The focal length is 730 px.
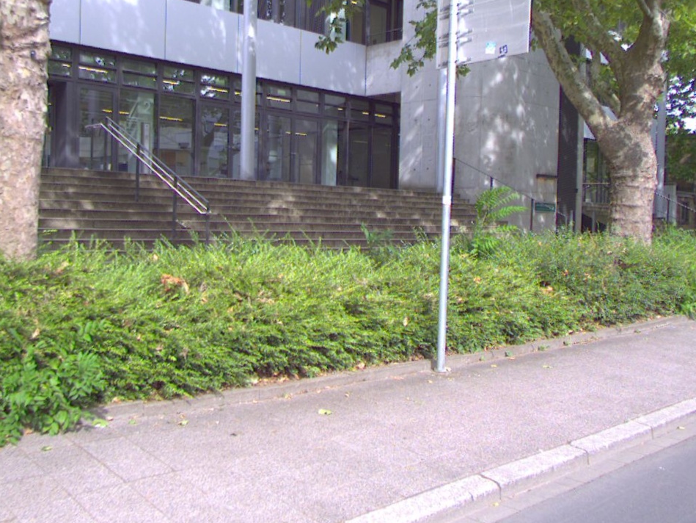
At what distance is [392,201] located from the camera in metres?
19.0

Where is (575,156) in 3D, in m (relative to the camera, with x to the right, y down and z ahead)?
(7.64, -3.44, 25.50)

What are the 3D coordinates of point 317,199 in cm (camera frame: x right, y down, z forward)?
(-72, -138, 1671)

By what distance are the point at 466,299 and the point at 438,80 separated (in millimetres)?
16183

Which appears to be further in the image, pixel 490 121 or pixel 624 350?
pixel 490 121

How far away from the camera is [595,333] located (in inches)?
368

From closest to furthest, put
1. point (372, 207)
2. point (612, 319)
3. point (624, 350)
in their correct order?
point (624, 350) → point (612, 319) → point (372, 207)

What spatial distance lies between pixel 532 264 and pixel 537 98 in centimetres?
1536

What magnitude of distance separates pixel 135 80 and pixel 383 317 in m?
15.5

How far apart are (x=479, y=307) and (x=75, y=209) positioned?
23.4 feet

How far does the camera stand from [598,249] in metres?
9.85

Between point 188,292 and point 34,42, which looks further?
point 188,292

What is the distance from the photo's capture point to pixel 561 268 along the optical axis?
9487 mm

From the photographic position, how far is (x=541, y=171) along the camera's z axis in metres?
23.8

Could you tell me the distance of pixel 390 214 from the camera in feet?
58.6

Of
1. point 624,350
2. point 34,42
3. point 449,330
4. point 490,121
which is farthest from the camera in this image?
point 490,121

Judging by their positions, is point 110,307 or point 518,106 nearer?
point 110,307

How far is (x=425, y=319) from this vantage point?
7.15 metres

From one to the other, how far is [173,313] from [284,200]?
35.1 ft

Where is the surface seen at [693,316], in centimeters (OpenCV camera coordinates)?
(503, 76, 1137)

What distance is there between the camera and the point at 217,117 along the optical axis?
3486 cm

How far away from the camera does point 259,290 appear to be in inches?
244

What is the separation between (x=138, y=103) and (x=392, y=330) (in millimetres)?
15289
